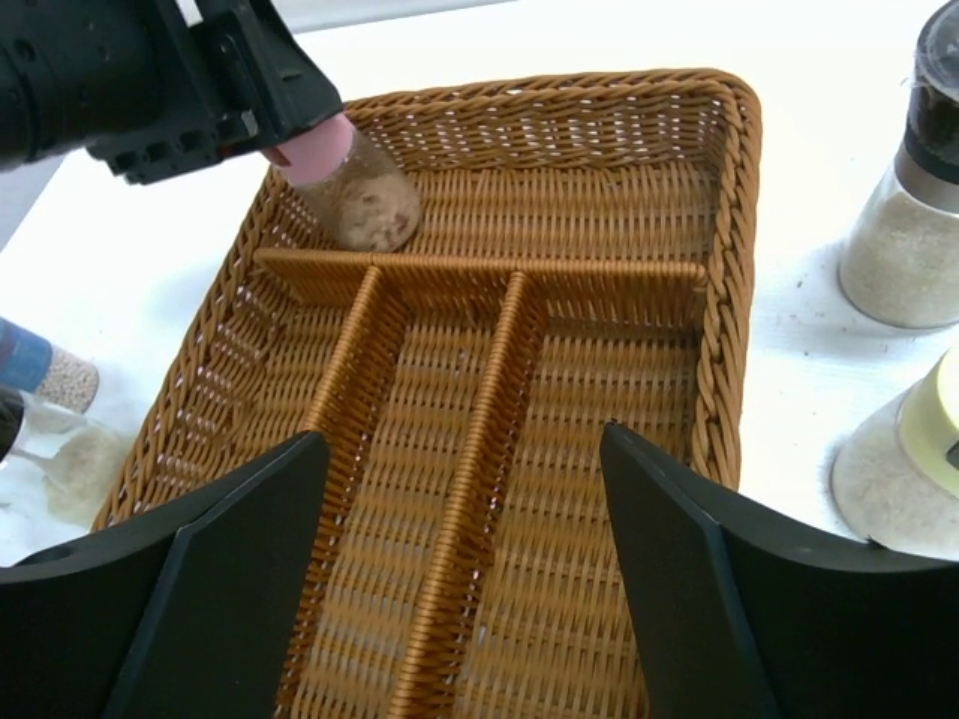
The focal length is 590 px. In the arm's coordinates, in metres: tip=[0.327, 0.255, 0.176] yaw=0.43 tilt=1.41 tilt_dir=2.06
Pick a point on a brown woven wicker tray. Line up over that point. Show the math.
Brown woven wicker tray: at (567, 292)
Going straight down, the gripper lands at: (574, 559)
Error right in the picture ≈ 0.014 m
Error up in the picture ≈ 0.121 m
Picture right, in the arm's axes = (cos(yaw), sin(yaw)) = (cos(0.43), sin(0.43)) = (0.909, 0.417)
Picture up, in the arm's axes = (-sin(yaw), cos(yaw)) = (-0.417, 0.909)
Move = error right × picture right + error up × picture up = 0.014 × (0.909, 0.417) + 0.121 × (-0.417, 0.909) = (-0.038, 0.116) m
Goal = tip + move = (0.327, 0.255) + (-0.038, 0.116) = (0.289, 0.371) m
Distance to move = √((-0.038)² + 0.116²) = 0.122 m
Already lined up (within 0.02 m)? 0.122 ≥ 0.02, so no
